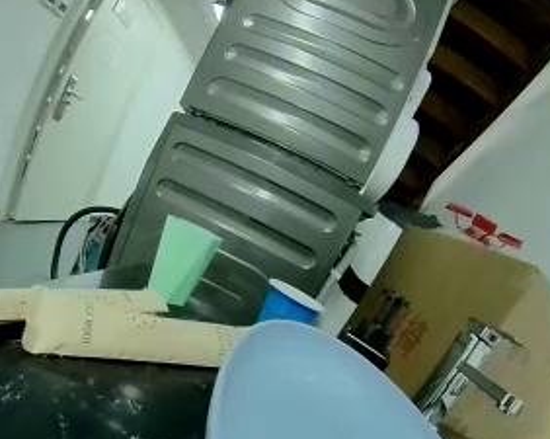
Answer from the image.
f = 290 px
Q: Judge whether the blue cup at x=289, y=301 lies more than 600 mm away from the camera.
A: Nope
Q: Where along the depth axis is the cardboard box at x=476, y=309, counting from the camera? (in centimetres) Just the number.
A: 47.1
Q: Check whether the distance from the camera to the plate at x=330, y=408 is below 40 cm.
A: Yep
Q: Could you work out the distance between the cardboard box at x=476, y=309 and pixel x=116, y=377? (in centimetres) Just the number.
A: 56.1
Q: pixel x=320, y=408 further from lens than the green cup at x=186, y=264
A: Nope
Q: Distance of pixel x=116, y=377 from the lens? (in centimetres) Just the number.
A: 14.4
